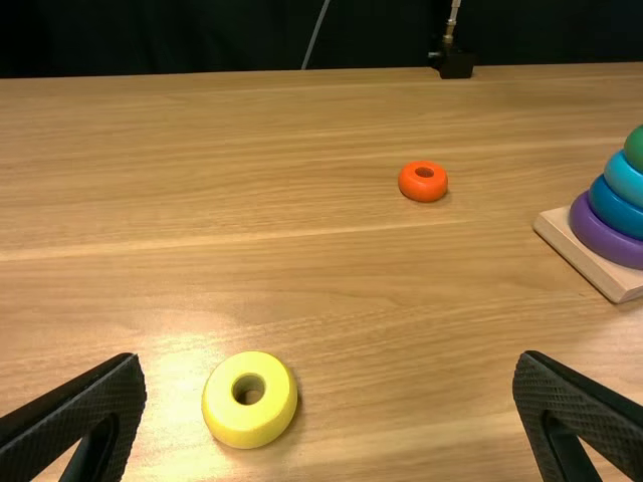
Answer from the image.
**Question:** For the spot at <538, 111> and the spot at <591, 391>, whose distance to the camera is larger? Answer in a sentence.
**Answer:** Seen from the camera, of the spot at <538, 111> and the spot at <591, 391> the further one is the spot at <538, 111>.

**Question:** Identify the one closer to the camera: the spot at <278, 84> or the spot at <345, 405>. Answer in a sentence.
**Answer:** Comparing the spot at <278, 84> and the spot at <345, 405>, the smaller distance from the camera belongs to the spot at <345, 405>.

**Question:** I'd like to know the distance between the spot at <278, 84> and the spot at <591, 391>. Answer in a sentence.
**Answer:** distance from the spot at <278, 84> to the spot at <591, 391> is roughly 530 millimetres

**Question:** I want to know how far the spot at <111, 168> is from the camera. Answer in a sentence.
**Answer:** The spot at <111, 168> is at a depth of 373 millimetres.

